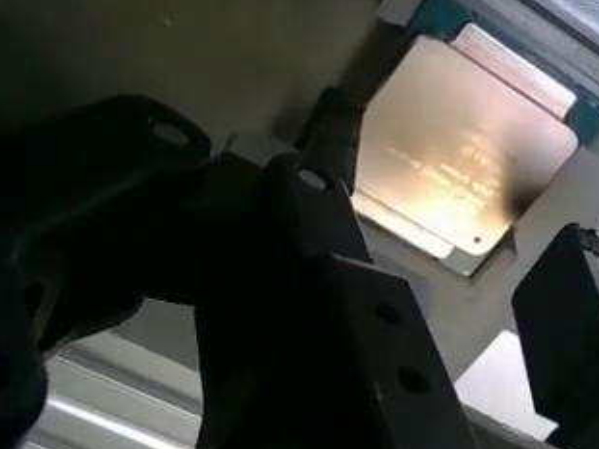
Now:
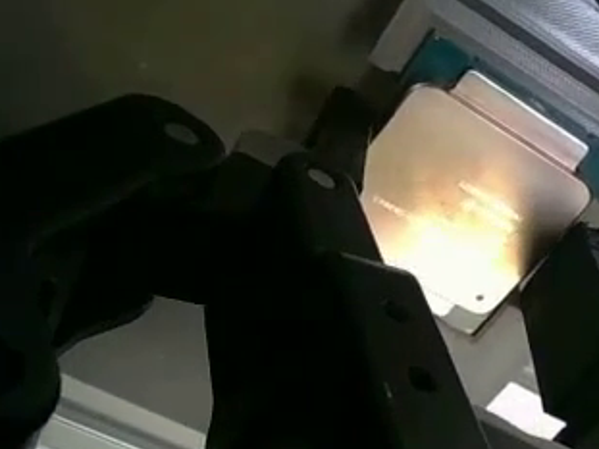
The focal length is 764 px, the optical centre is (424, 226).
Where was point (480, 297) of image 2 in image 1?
[477, 239]
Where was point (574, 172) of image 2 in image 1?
[564, 120]
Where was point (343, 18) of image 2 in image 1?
out of view
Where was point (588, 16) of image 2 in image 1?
out of view
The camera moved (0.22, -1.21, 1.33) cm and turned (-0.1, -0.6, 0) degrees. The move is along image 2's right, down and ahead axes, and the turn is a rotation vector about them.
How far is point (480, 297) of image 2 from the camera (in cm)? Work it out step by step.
Same point in image 1: (477, 239)
Lens distortion: small
Corrected for the turn = (477, 239) rotated by (0.1, 0.6, 0) degrees = (485, 238)
Shift in y = 238 − 297 = -59 px
Pixels from centre = 238 − 226 = 12 px
Depth = (focal length × move down − pixels from centre × move ahead) ÷ shift = (764 × (-1.21) − 12 × 1.33) ÷ (-59) = (-924.44 − 15.96) ÷ (-59) = -940.4 ÷ (-59) = 15.9 cm
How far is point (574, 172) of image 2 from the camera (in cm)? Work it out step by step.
Same point in image 1: (564, 120)
Lens distortion: small
Corrected for the turn = (564, 120) rotated by (0.1, 0.6, 0) degrees = (572, 118)
Shift in y = 118 − 172 = -54 px
Pixels from centre = 118 − 226 = -108 px
Depth = (focal length × move down − pixels from centre × move ahead) ÷ shift = (764 × (-1.21) − (-108) × 1.33) ÷ (-54) = (-924.44 − (-143.64)) ÷ (-54) = -780.8 ÷ (-54) = 14.5 cm
